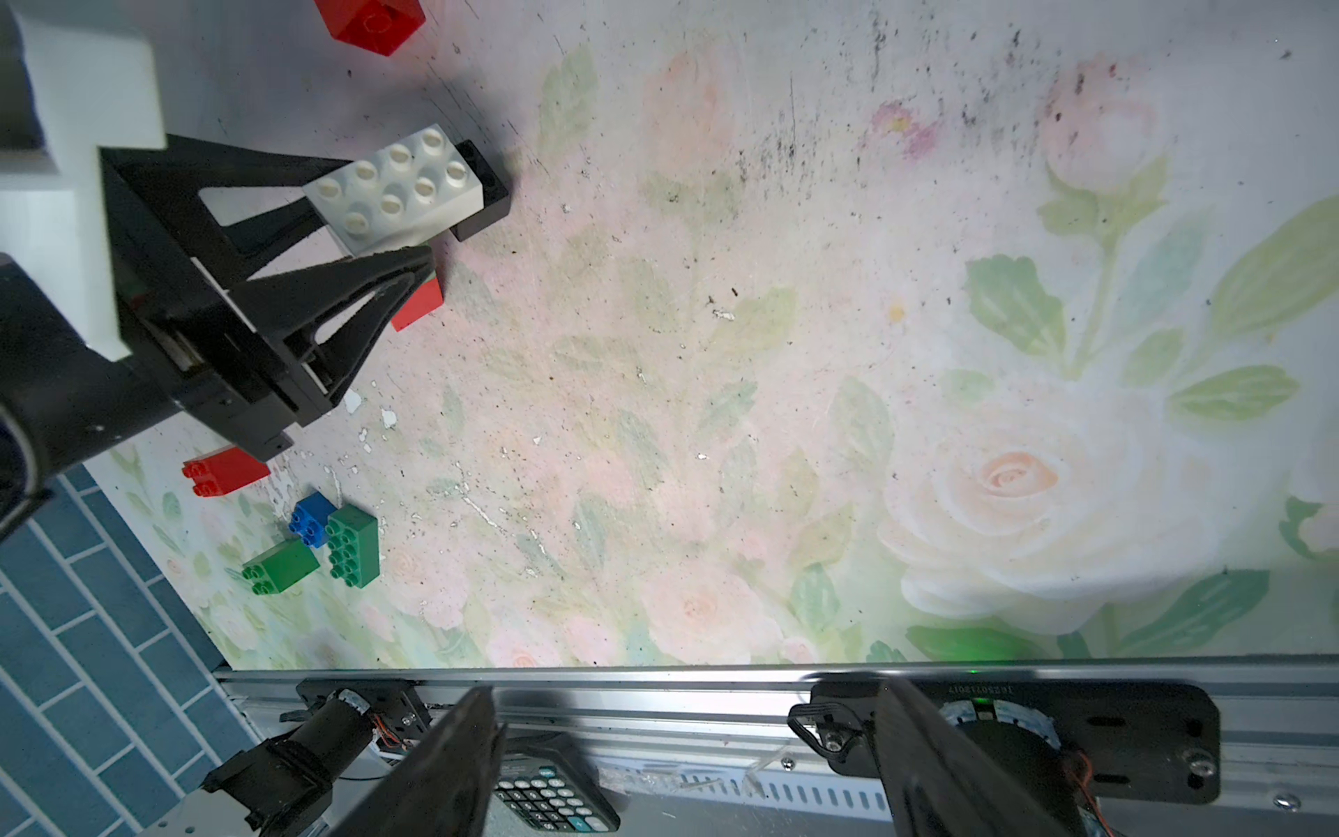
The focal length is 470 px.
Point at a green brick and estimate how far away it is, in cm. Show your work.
Position in the image: (351, 527)
Edges: (350, 506), (356, 586)
Apparent size = sqrt((356 - 350)^2 + (586 - 506)^2) = 80 px
True size ≈ 6.8 cm
Distance = focal length * true size / apparent size = 470 * 6.8 / 80 = 40.0 cm
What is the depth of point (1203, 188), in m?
0.17
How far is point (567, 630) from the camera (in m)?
0.38
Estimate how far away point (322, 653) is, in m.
0.53
